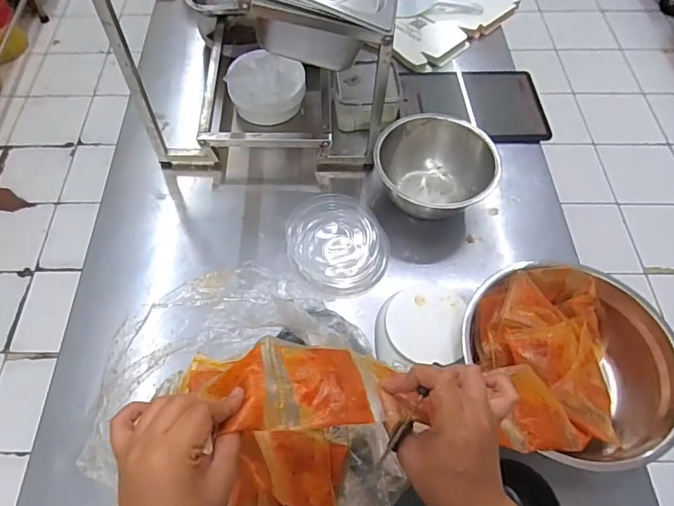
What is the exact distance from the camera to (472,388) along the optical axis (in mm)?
370

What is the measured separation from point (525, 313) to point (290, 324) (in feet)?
0.873

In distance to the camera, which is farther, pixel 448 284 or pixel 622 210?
pixel 622 210

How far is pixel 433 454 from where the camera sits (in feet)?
1.142

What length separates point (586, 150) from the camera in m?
2.037

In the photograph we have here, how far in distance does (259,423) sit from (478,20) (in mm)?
920

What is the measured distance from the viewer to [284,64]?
0.795 meters

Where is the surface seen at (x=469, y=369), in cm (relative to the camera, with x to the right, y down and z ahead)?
(10.2, 9.1, 37.6)

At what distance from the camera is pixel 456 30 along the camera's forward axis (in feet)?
3.145

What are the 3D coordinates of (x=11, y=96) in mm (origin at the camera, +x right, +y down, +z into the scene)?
(-1529, -732, 2153)

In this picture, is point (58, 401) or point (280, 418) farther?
point (58, 401)

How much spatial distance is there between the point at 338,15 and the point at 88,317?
19.68 inches

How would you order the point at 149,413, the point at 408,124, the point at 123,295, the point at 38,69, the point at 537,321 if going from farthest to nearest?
the point at 38,69 > the point at 408,124 > the point at 123,295 > the point at 537,321 > the point at 149,413

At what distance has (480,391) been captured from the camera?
36.9cm

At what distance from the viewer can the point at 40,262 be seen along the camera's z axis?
1.650m

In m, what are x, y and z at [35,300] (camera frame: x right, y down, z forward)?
(-1.067, 0.169, 1.600)

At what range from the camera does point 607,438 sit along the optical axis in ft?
1.706

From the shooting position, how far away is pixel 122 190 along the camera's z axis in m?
0.709

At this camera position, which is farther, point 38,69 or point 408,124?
point 38,69

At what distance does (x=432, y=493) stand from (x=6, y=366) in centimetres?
154.7

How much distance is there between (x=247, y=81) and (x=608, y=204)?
167.5 centimetres

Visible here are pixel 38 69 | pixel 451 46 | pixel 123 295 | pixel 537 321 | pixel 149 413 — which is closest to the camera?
pixel 149 413

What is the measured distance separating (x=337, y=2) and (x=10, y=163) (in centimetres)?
183.8
